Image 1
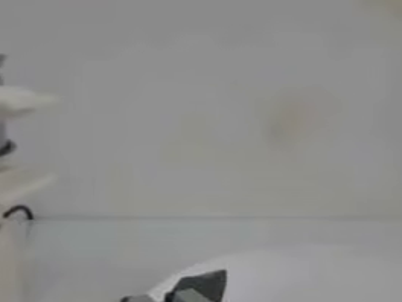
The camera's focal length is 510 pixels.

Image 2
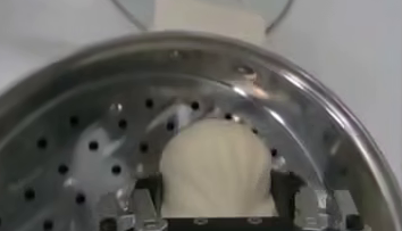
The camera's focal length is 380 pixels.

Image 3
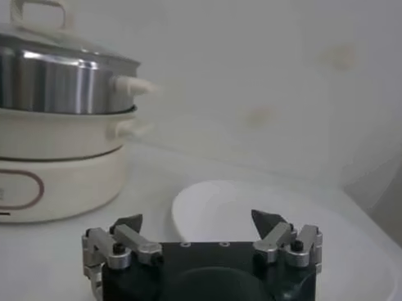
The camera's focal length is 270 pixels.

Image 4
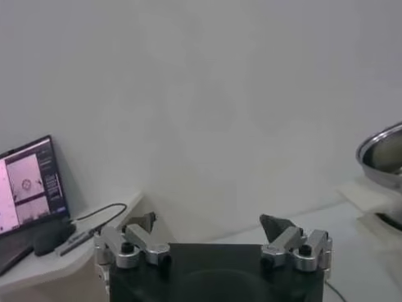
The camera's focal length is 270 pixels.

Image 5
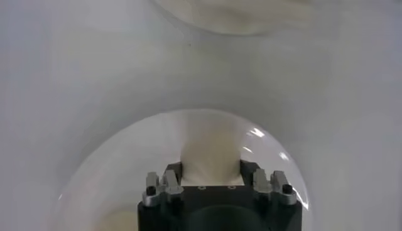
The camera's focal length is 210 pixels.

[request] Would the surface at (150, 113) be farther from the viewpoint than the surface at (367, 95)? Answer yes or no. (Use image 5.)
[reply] no
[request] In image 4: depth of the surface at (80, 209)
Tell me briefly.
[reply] Looks like 877 mm.
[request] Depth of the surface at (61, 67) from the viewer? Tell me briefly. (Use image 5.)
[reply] Approximately 228 mm.
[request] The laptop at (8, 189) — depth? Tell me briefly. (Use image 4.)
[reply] About 855 mm from the camera.
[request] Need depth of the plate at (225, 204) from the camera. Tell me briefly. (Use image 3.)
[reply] Somewhere near 488 mm.
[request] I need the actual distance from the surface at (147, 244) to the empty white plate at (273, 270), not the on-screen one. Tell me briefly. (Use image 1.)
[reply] That's roughly 202 mm.
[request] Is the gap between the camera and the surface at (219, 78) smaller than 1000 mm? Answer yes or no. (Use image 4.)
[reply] yes
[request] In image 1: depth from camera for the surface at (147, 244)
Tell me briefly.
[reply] That's 640 mm.
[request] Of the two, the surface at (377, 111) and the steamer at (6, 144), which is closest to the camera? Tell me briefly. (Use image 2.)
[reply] The steamer at (6, 144), I think.
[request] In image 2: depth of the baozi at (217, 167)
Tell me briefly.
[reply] Its depth is about 234 mm.
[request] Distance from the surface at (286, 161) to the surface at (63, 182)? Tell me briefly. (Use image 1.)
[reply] Best guess: 313 mm.
